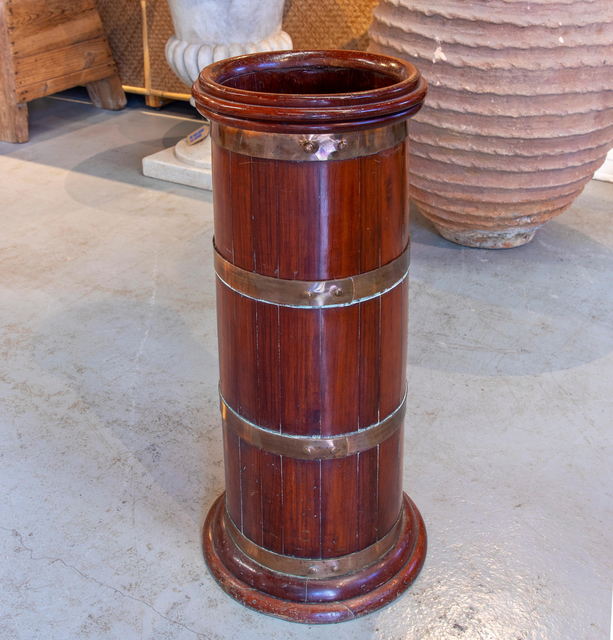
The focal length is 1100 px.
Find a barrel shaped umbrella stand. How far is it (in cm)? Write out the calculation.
Pixel: (311, 331)
Edge pixels: (311, 51), (315, 619)
Apparent size = sqrt((315 - 311)**2 + (619 - 51)**2) = 568 px
Physical size ~ 66.0 cm
Distance from the camera = focal length * physical size / apparent size = 1100 * 66.0 / 568 = 127.8 cm
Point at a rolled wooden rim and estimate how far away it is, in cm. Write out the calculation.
Pixel: (309, 104)
Edge pixels: (192, 94), (426, 90)
Apparent size = sqrt((426 - 192)**2 + (94 - 90)**2) = 234 px
Physical size ~ 24.6 cm
Distance from the camera = focal length * physical size / apparent size = 1100 * 24.6 / 234 = 115.6 cm
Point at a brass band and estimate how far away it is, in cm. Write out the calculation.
Pixel: (308, 143)
Edge pixels: (216, 143), (406, 136)
Apparent size = sqrt((406 - 216)**2 + (143 - 136)**2) = 190 px
Physical size ~ 20.1 cm
Distance from the camera = focal length * physical size / apparent size = 1100 * 20.1 / 190 = 116.4 cm
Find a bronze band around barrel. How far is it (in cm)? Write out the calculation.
Pixel: (313, 286)
Edge pixels: (223, 281), (405, 277)
Apparent size = sqrt((405 - 223)**2 + (281 - 277)**2) = 182 px
Physical size ~ 20.4 cm
Distance from the camera = focal length * physical size / apparent size = 1100 * 20.4 / 182 = 123.3 cm
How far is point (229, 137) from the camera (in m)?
1.191
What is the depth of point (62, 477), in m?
1.600
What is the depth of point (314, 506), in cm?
132.9
